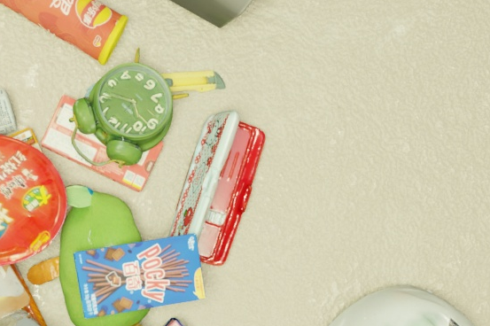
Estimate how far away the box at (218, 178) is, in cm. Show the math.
Opposite edges: (246, 123), (201, 261)
Real size: about 19.5 cm
Size in pixels = sqrt((246 - 201)^2 + (261 - 123)^2) = 145 px
Focal length: about 810 px
Distance = focal length * real size / size in pixels = 810 * 19.5 / 145 = 108.9 cm
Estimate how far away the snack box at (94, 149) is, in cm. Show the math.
Opposite edges: (51, 119), (152, 169)
Real size: about 15.5 cm
Size in pixels = sqrt((152 - 51)^2 + (169 - 119)^2) = 113 px
Distance = focal length * real size / size in pixels = 810 * 15.5 / 113 = 111.1 cm
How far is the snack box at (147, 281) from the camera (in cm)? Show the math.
Opposite edges: (78, 284), (201, 265)
Real size: about 15.7 cm
Size in pixels = sqrt((201 - 78)^2 + (284 - 265)^2) = 124 px
Distance = focal length * real size / size in pixels = 810 * 15.7 / 124 = 102.6 cm
